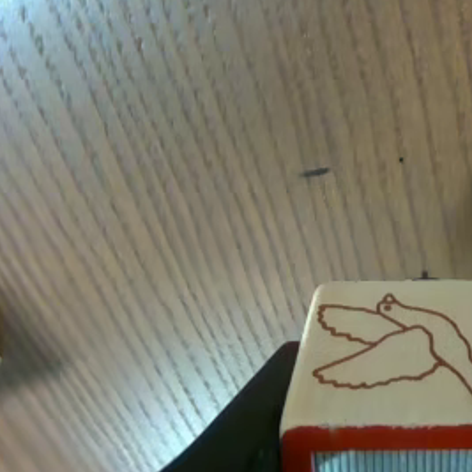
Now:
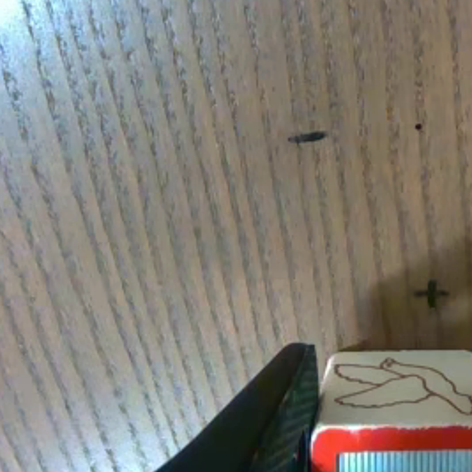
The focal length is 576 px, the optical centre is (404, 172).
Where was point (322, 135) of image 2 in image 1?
[325, 170]
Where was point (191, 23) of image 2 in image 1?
[216, 97]
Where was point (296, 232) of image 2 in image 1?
[314, 241]
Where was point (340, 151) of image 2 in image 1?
[341, 181]
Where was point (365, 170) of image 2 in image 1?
[362, 194]
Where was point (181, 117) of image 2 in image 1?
[216, 164]
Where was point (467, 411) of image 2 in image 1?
moved
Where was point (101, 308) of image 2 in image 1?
[173, 301]
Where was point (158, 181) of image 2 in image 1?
[204, 210]
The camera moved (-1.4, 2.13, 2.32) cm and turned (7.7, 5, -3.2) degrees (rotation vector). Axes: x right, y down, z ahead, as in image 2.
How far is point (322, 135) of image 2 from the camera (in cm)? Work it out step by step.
Same point in image 1: (325, 170)
Lens distortion: small
Without the rotation = (325, 170) rotated by (-7.7, -5, 3.2) degrees = (270, 242)
Disparity in y = 242 - 135 = 107 px
Pixels from centre = 242 - 172 = 70 px
Depth = (focal length * move down - pixels from centre * move ahead) / disparity = (576 * 2.13 - 70 * 2.32) / 107 = (1226.88 - 162.4) / 107 = 1064.48 / 107 = 9.9 cm
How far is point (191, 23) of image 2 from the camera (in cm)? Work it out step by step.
Same point in image 1: (216, 97)
Lens distortion: small
Without the rotation = (216, 97) rotated by (-7.7, -5, 3.2) degrees = (163, 162)
Disparity in y = 162 - 23 = 139 px
Pixels from centre = 162 - 172 = -10 px
Depth = (focal length * move down - pixels from centre * move ahead) / disparity = (576 * 2.13 - (-10) * 2.32) / 139 = (1226.88 - (-23.2)) / 139 = 1250.08 / 139 = 9.0 cm
